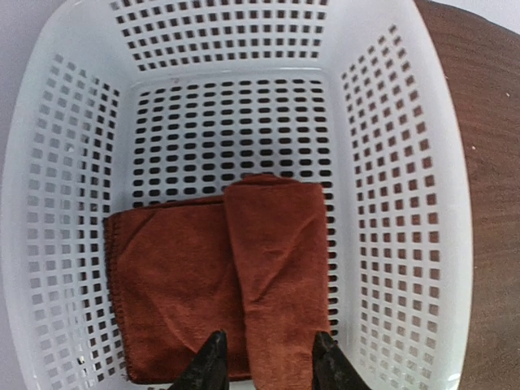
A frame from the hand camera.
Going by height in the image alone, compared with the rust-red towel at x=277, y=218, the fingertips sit lower.
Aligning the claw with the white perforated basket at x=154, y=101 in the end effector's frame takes 11 cm to the left and 8 cm up.
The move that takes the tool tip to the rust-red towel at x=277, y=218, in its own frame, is 0 cm to the right, 1 cm up and 9 cm forward.
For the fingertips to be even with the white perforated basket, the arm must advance 18 cm.
